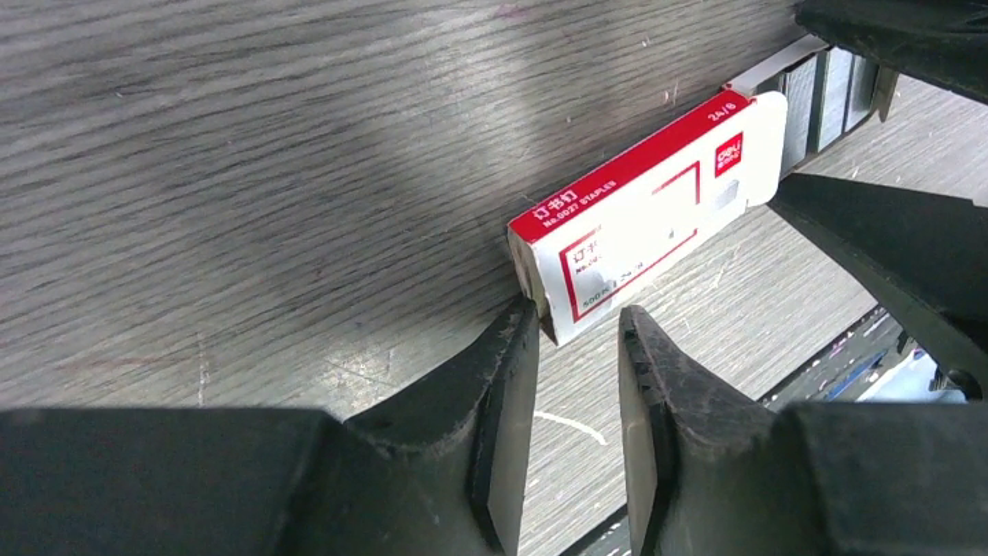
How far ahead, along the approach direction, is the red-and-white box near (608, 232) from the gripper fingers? 6 millimeters
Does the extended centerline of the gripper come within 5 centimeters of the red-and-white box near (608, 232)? yes
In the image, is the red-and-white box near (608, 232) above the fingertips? yes
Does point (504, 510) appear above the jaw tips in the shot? no
